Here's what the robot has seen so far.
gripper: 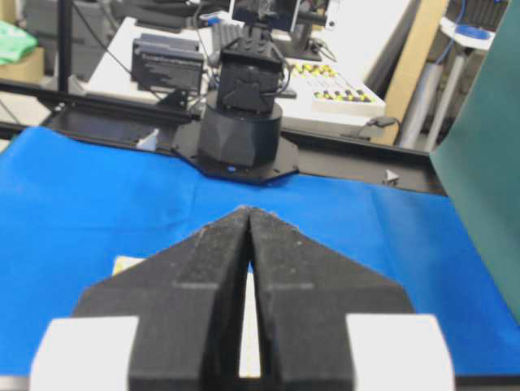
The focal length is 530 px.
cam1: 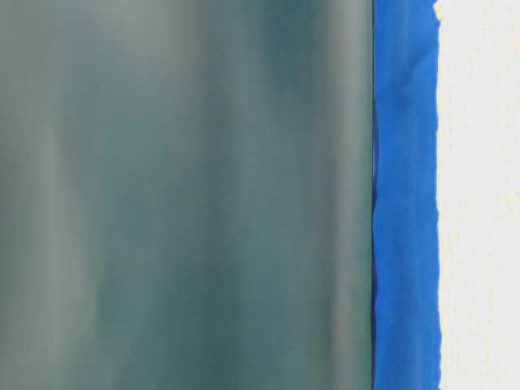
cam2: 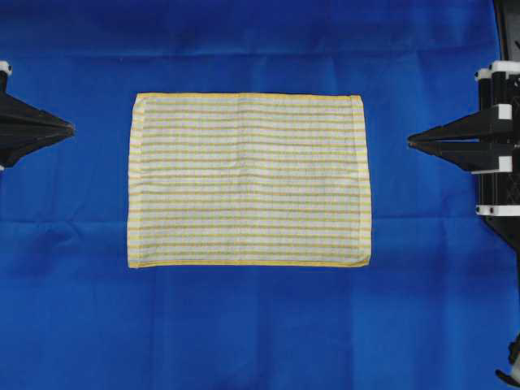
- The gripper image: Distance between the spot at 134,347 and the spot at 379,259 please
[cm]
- ~56.2cm
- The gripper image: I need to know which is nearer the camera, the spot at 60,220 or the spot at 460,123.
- the spot at 60,220
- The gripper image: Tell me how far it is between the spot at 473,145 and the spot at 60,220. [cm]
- ~50.4cm
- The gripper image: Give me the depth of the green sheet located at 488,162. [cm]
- ~62.4cm
